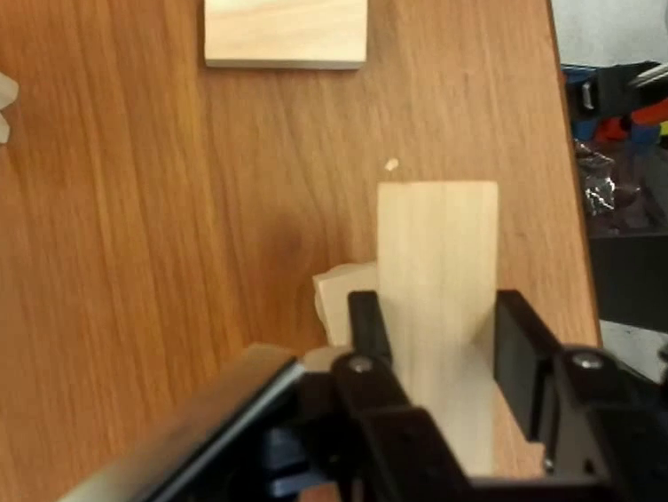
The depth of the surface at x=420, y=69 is 26.9 centimetres.
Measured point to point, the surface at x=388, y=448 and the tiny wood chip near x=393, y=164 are 18.7 centimetres apart.
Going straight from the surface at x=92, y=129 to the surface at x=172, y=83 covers 3.6 centimetres.
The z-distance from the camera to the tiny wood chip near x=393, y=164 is 26.8 centimetres.
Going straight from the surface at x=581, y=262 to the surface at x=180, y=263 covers 16.7 centimetres.
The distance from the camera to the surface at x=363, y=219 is 26.7 centimetres.
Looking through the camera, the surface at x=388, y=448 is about 9.3 centimetres away.
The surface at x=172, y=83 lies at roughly 26.1 centimetres from the camera.
